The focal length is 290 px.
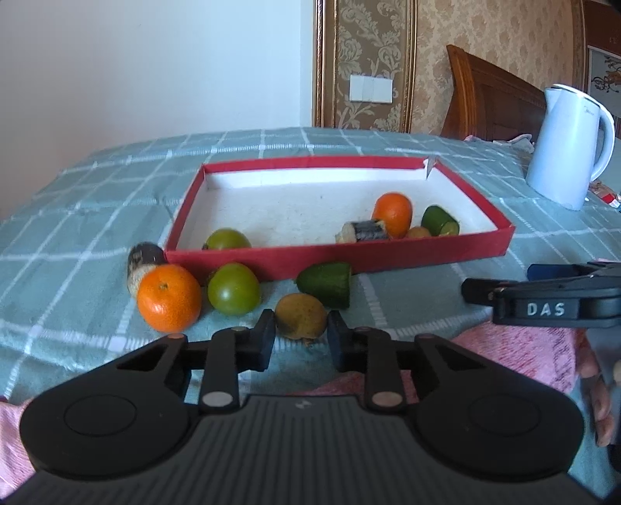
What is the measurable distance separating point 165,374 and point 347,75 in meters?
0.910

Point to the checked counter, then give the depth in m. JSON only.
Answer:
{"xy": [78, 218], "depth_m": 0.284}

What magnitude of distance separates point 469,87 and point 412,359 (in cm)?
120.3

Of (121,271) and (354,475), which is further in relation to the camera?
(121,271)

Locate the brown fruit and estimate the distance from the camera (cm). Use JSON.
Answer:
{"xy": [301, 321], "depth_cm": 14.3}

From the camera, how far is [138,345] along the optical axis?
15.3cm

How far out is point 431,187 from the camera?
354 millimetres

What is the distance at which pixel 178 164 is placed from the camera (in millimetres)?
428

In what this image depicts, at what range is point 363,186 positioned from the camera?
0.345 m

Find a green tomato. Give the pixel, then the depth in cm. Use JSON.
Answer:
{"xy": [234, 288], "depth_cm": 16.7}

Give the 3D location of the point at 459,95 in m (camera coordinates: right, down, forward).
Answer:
(0.617, -0.590, 0.902)

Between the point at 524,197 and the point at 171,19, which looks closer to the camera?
the point at 524,197

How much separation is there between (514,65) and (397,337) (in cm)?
173.3

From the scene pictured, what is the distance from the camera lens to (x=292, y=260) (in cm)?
19.4

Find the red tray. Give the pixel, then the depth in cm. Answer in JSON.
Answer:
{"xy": [388, 261], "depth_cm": 21.0}

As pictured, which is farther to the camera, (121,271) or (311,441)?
(121,271)

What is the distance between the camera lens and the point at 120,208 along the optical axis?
0.994ft

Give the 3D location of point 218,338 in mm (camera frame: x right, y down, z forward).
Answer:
(-29, 32, 93)

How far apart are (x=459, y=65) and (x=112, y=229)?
1.220 m

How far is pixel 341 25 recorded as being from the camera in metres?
0.670

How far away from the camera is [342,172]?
353mm
